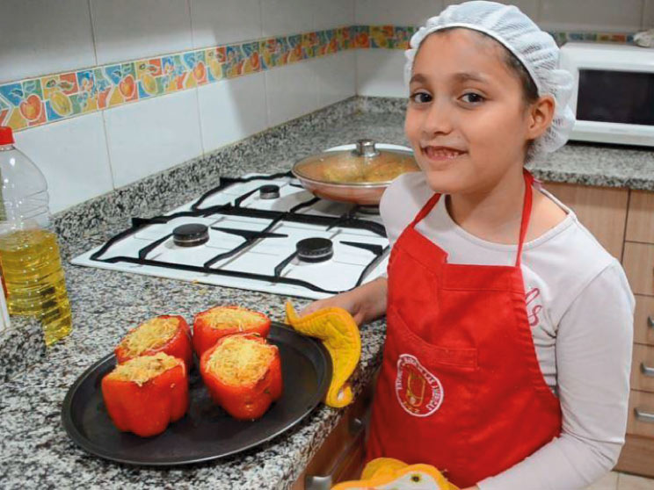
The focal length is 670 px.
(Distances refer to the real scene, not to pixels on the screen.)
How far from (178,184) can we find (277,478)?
104cm

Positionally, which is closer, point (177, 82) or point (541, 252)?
point (541, 252)

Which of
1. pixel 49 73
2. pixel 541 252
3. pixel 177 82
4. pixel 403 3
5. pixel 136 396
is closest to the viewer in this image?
pixel 136 396

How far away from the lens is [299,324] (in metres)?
0.89

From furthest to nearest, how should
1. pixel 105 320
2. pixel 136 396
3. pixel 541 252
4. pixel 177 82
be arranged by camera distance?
pixel 177 82 → pixel 105 320 → pixel 541 252 → pixel 136 396

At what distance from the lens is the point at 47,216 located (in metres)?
1.12

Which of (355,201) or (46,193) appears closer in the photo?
(46,193)

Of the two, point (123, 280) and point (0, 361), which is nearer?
point (0, 361)

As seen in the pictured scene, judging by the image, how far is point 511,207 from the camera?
87 cm

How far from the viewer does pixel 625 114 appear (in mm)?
1887

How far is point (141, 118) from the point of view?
1474mm

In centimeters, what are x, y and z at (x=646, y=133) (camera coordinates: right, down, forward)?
(89, -31, 185)

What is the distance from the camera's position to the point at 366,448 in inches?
42.1

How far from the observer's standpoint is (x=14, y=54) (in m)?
1.17

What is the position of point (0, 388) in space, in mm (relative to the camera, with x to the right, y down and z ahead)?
(-394, 174, 825)

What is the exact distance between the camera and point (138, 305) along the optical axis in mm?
1028

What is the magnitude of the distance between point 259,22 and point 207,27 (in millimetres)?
270

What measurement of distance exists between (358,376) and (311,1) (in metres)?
1.64

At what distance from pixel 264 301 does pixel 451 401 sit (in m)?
0.33

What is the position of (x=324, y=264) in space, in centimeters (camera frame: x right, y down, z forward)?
(0, 3, 116)

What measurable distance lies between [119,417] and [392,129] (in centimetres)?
172

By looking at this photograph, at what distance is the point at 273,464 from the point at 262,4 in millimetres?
1526

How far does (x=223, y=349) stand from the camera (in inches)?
30.2
